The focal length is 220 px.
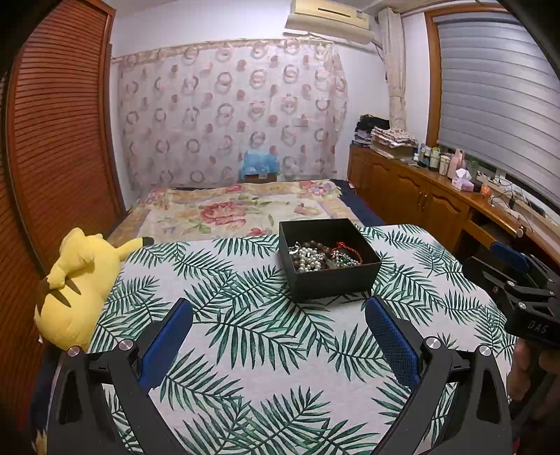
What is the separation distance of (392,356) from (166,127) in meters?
2.241

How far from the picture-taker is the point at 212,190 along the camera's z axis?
4.624 ft

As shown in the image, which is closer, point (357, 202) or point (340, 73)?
point (357, 202)

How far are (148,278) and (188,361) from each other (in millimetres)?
175

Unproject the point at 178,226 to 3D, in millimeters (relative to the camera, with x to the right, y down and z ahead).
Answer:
(-520, -62, 1022)

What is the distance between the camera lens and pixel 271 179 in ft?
6.434

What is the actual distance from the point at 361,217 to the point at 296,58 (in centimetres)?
168.7

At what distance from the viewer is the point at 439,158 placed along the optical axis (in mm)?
1311

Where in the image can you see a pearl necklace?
(308, 257)

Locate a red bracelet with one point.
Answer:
(343, 245)

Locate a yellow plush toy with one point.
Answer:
(73,280)

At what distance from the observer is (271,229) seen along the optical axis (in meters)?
1.008

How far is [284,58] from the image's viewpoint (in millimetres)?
1522

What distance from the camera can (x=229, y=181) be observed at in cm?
209.8

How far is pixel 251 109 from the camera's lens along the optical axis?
1.767m

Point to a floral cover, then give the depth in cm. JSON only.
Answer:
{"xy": [242, 209], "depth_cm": 118.2}

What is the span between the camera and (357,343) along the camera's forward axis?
0.763 ft

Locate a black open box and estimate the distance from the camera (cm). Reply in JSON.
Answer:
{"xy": [335, 284], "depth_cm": 28.2}

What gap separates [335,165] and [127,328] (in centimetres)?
235.5

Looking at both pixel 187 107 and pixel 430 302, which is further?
pixel 187 107

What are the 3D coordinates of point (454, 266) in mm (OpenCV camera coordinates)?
(369, 59, 344)

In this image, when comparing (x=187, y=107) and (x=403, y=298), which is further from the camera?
(x=187, y=107)
